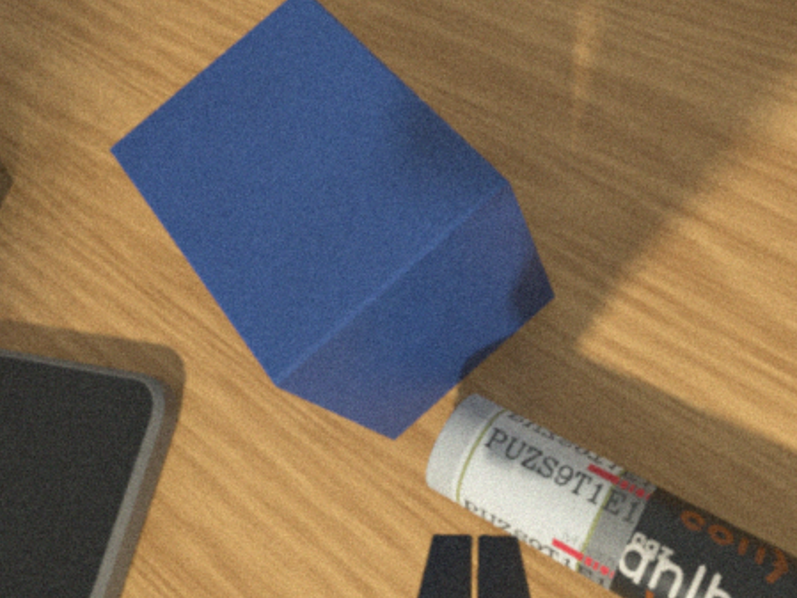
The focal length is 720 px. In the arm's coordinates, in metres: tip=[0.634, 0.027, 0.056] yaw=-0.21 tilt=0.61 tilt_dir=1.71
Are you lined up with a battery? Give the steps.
Battery: pixel (609, 519)
Going straight down, the gripper lands at: (529, 583)
Offset right in the picture ≈ 0.018 m
Offset up in the picture ≈ 0.011 m
Picture right, in the arm's axes = (cos(yaw), sin(yaw)) = (cos(-0.21), sin(-0.21)) = (0.978, -0.208)
Picture up, in the arm's axes = (-sin(yaw), cos(yaw)) = (0.208, 0.978)
Move = offset right * picture right + offset up * picture up = 0.018 * (0.978, -0.208) + 0.011 * (0.208, 0.978) = (0.020, 0.007) m
New position = tip + move = (0.634, 0.027) + (0.020, 0.007) = (0.654, 0.034) m
Length of the move = sqrt(0.020^2 + 0.007^2) = 0.021 m
Lined up (within 0.02 m)? 0.021 >= 0.02, so no
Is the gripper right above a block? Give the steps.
Block: pixel (338, 220)
Going straight down, the gripper lands at: (529, 583)
Offset right in the picture ≈ -0.021 m
Offset up in the picture ≈ 0.056 m
Picture right, in the arm's axes = (cos(yaw), sin(yaw)) = (cos(-0.21), sin(-0.21)) = (0.978, -0.208)
Picture up, in the arm's axes = (-sin(yaw), cos(yaw)) = (0.208, 0.978)
Move = offset right * picture right + offset up * picture up = -0.021 * (0.978, -0.208) + 0.056 * (0.208, 0.978) = (-0.009, 0.059) m
New position = tip + move = (0.634, 0.027) + (-0.009, 0.059) = (0.625, 0.086) m
Length of the move = sqrt((-0.009)^2 + 0.059^2) = 0.060 m
Lined up (within 0.02 m)? 0.060 >= 0.02, so no
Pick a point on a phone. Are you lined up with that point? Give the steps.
Phone: pixel (25, 476)
Going straight down, the gripper lands at: (529, 583)
Offset right in the picture ≈ -0.120 m
Offset up in the picture ≈ 0.021 m
Picture right, in the arm's axes = (cos(yaw), sin(yaw)) = (cos(-0.21), sin(-0.21)) = (0.978, -0.208)
Picture up, in the arm's axes = (-sin(yaw), cos(yaw)) = (0.208, 0.978)
Move = offset right * picture right + offset up * picture up = -0.120 * (0.978, -0.208) + 0.021 * (0.208, 0.978) = (-0.113, 0.045) m
New position = tip + move = (0.634, 0.027) + (-0.113, 0.045) = (0.521, 0.072) m
Length of the move = sqrt((-0.113)^2 + 0.045^2) = 0.122 m
Lined up (within 0.02 m)? 0.122 >= 0.02, so no
